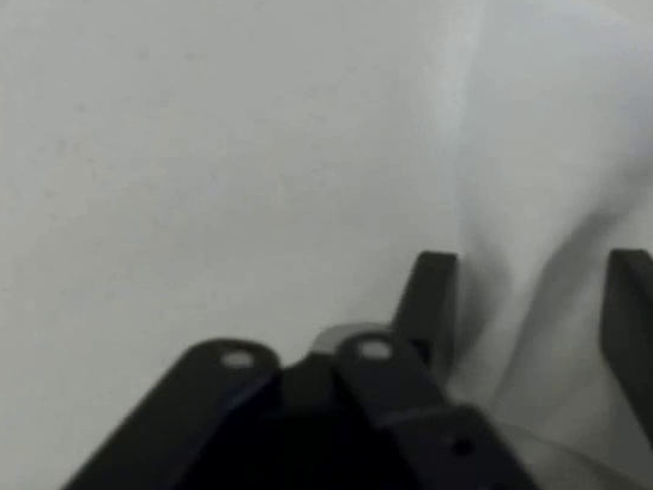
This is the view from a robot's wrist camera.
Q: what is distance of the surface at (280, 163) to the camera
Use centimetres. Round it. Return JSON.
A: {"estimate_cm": 16}
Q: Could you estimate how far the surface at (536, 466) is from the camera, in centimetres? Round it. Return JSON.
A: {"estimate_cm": 16}
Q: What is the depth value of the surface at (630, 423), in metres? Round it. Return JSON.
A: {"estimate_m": 0.16}
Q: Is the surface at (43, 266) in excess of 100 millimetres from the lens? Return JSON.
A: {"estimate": true}
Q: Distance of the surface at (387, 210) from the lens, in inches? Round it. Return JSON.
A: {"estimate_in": 6}
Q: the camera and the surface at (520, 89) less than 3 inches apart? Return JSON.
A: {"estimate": false}
